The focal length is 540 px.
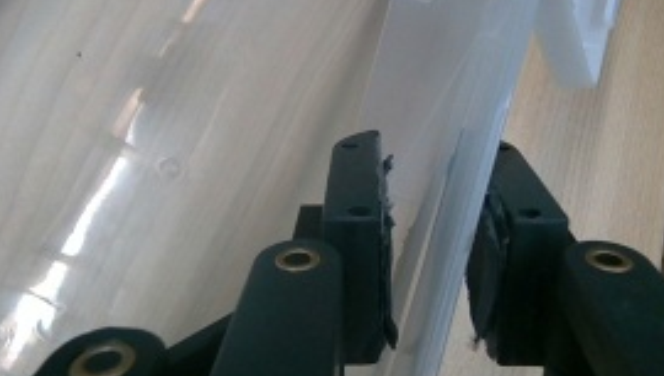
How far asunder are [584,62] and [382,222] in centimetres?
9.1

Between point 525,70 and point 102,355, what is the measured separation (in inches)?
7.19

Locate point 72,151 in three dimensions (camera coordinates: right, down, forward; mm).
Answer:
(-82, -12, 177)

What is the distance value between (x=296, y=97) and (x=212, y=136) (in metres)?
0.032

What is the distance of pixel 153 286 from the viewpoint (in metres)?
0.165

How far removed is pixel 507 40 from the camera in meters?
0.082

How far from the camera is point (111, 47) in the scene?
0.191m

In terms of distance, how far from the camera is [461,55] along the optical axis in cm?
8.9

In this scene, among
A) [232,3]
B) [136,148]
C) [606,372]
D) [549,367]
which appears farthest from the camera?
[232,3]

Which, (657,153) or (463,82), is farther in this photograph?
(657,153)

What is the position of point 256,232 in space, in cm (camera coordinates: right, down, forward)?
(-2.3, 1.4, 17.2)

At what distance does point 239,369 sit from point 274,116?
0.448 ft

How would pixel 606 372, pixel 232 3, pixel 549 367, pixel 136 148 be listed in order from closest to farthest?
1. pixel 606 372
2. pixel 549 367
3. pixel 136 148
4. pixel 232 3

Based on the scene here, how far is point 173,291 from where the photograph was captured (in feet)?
0.540

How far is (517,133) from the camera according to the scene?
19.1cm

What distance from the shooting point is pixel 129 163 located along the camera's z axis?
0.177m

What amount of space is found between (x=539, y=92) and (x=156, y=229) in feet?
0.477

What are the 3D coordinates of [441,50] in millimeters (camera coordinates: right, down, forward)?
(19, -24, 90)

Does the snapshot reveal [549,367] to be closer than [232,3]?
Yes

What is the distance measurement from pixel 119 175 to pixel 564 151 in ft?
0.505

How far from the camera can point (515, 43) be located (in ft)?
0.266

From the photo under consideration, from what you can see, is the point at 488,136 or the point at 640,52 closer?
the point at 488,136

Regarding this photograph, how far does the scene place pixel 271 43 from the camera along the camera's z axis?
196 mm
